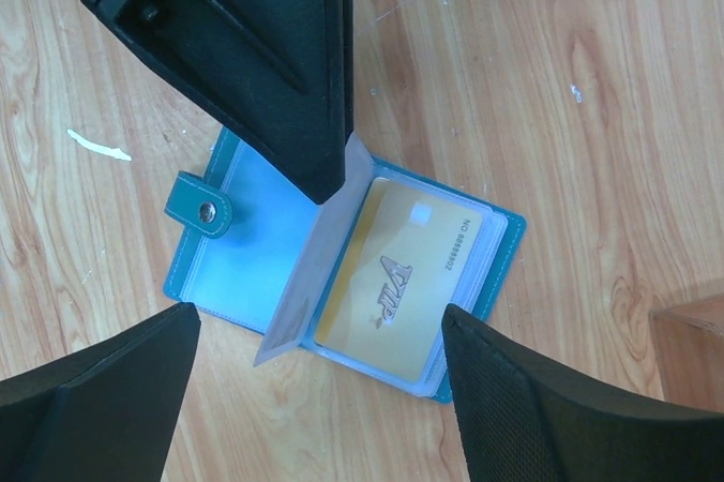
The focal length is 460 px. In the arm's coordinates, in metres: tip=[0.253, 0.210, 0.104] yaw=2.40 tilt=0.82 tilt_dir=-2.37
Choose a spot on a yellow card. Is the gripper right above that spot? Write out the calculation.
Yellow card: at (415, 232)
Where the gripper would land: (313, 293)
Offset right in the picture ≈ 0.047 m
Offset up in the picture ≈ 0.027 m
Picture right, in the arm's axes = (cos(yaw), sin(yaw)) = (cos(2.40), sin(2.40)) = (-0.737, 0.675)
Picture up, in the arm's axes = (-sin(yaw), cos(yaw)) = (-0.675, -0.737)
Move = offset right × picture right + offset up × picture up = 0.047 × (-0.737, 0.675) + 0.027 × (-0.675, -0.737) = (-0.053, 0.012) m
New position = tip + move = (0.253, 0.210) + (-0.053, 0.012) = (0.200, 0.222) m
Distance to move = √((-0.053)² + 0.012²) = 0.054 m
Lined up (within 0.02 m)? 0.054 ≥ 0.02, so no
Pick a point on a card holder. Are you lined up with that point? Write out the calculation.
Card holder: at (251, 220)
Where the gripper would land: (313, 293)
Offset right in the picture ≈ -0.030 m
Offset up in the picture ≈ 0.032 m
Picture right, in the arm's axes = (cos(yaw), sin(yaw)) = (cos(2.40), sin(2.40)) = (-0.737, 0.675)
Picture up, in the arm's axes = (-sin(yaw), cos(yaw)) = (-0.675, -0.737)
Move = offset right × picture right + offset up × picture up = -0.030 × (-0.737, 0.675) + 0.032 × (-0.675, -0.737) = (0.001, -0.044) m
New position = tip + move = (0.253, 0.210) + (0.001, -0.044) = (0.254, 0.166) m
Distance to move = √(0.001² + (-0.044)²) = 0.044 m
Lined up (within 0.02 m)? 0.044 ≥ 0.02, so no
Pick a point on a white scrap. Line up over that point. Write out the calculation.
White scrap: at (99, 149)
Where the gripper would land: (313, 293)
Offset right in the picture ≈ -0.107 m
Offset up in the picture ≈ 0.069 m
Picture right, in the arm's axes = (cos(yaw), sin(yaw)) = (cos(2.40), sin(2.40)) = (-0.737, 0.675)
Picture up, in the arm's axes = (-sin(yaw), cos(yaw)) = (-0.675, -0.737)
Move = offset right × picture right + offset up × picture up = -0.107 × (-0.737, 0.675) + 0.069 × (-0.675, -0.737) = (0.032, -0.123) m
New position = tip + move = (0.253, 0.210) + (0.032, -0.123) = (0.285, 0.087) m
Distance to move = √(0.032² + (-0.123)²) = 0.127 m
Lined up to begin with (within 0.02 m)? 0.127 ≥ 0.02, so no
